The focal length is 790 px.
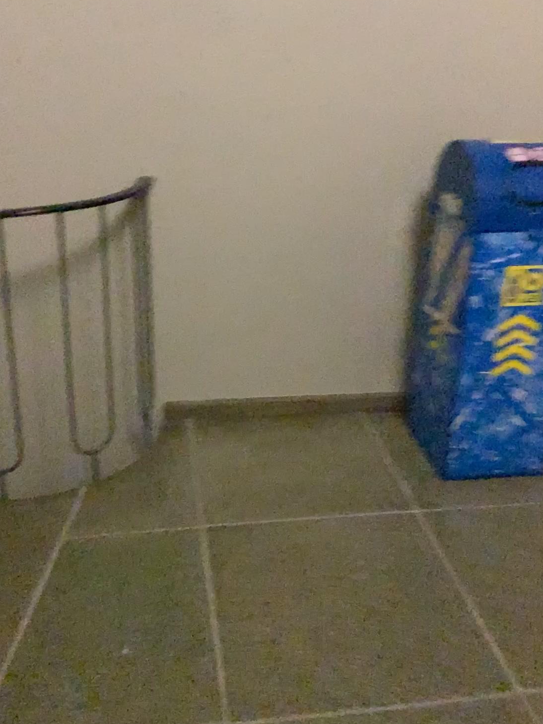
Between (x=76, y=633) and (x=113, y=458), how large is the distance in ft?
3.19

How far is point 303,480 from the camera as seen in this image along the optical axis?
2639mm

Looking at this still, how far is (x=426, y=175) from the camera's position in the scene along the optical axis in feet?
9.27

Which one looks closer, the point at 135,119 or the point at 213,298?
the point at 135,119

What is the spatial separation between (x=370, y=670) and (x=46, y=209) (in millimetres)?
1531

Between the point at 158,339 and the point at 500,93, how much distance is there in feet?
4.86

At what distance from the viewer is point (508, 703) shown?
70.7 inches

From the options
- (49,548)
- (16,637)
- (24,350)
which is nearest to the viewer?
(16,637)

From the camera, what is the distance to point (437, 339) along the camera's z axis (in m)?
2.54

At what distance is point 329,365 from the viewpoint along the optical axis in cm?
301

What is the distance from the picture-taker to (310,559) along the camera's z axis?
2254mm

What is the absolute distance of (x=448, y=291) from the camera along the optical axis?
8.04ft

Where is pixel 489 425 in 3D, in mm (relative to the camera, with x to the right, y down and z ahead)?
(717, 207, 2617)

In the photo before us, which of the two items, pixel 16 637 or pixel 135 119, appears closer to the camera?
pixel 16 637

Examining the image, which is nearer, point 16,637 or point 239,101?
point 16,637

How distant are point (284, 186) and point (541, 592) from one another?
60.0 inches

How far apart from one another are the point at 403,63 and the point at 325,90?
0.91 feet

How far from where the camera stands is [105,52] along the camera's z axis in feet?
8.12

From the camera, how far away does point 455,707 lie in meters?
1.78

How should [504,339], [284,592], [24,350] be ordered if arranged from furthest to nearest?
1. [24,350]
2. [504,339]
3. [284,592]

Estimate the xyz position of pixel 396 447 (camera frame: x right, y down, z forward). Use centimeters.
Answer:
(45, 31, 288)

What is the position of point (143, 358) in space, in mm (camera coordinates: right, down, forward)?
(-470, -15, 2888)

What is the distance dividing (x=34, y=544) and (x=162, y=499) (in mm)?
425
